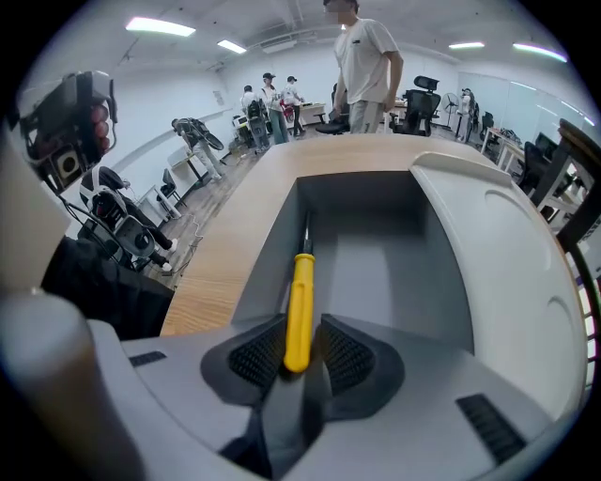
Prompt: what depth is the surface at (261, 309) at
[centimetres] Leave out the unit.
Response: 11.2

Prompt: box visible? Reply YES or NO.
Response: YES

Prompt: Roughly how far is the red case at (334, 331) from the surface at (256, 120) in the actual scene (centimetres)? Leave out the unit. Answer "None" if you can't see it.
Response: None

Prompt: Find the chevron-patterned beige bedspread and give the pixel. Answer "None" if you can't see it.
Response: None

